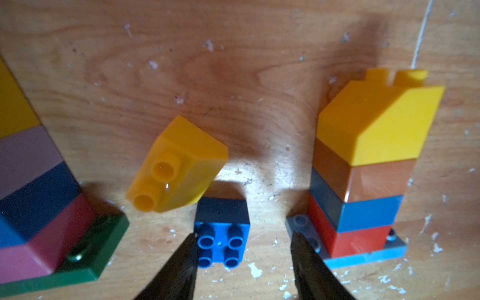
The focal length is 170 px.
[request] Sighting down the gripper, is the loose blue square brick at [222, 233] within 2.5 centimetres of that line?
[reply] Yes
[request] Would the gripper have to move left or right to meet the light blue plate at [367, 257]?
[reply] Right
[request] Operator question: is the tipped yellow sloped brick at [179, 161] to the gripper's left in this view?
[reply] Yes
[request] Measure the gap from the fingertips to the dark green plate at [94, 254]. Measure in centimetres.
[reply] 7 centimetres
